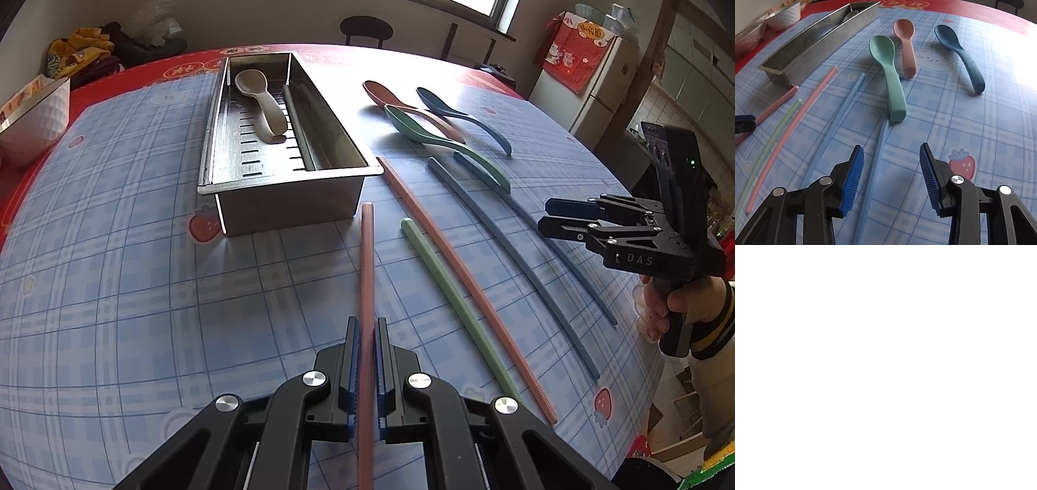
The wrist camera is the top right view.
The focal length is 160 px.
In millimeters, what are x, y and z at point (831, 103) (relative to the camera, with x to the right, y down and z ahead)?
(-64, -22, 184)

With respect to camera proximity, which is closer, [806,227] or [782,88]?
[806,227]

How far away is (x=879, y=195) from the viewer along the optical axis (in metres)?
0.121

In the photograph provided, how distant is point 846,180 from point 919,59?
0.626 ft

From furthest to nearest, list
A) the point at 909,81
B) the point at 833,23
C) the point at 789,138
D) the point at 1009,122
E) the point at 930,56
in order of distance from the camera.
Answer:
1. the point at 833,23
2. the point at 930,56
3. the point at 909,81
4. the point at 789,138
5. the point at 1009,122

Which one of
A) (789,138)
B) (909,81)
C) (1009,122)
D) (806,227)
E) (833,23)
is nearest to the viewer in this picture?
(806,227)

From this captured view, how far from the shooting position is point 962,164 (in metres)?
0.125

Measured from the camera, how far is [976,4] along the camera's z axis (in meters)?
0.379

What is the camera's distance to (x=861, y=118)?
16.7cm

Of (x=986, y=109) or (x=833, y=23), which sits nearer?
(x=986, y=109)

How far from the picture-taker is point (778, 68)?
24.0 centimetres

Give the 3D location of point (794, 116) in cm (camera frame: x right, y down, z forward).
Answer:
(-11.5, -0.6, 18.1)

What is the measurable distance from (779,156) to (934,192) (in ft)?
0.521

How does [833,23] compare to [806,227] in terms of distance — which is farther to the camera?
[833,23]

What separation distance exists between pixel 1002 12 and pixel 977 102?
0.473 m

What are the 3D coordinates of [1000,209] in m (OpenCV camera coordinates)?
(0.051, 0.041, 0.053)

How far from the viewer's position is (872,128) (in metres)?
0.157

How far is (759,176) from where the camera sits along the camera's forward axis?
0.133 m

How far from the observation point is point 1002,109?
14.9cm

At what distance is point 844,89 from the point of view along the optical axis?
0.638ft

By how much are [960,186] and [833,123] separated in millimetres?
130

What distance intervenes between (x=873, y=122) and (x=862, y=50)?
14.6 centimetres

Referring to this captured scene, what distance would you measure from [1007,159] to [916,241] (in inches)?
4.18
